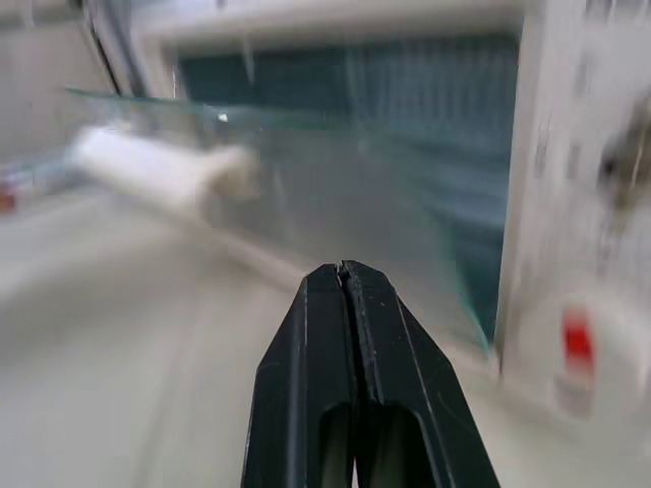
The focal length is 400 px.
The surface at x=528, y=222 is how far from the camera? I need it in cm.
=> Roughly 14.1 cm.
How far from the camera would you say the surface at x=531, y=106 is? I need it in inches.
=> Roughly 4.8 in.
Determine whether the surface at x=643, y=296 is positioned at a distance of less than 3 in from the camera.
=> Nope.
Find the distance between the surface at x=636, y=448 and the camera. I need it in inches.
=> Roughly 6.2 in.
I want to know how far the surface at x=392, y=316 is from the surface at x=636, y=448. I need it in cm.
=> Roughly 15.7 cm.
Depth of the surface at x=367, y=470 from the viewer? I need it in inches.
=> Roughly 2.5 in.
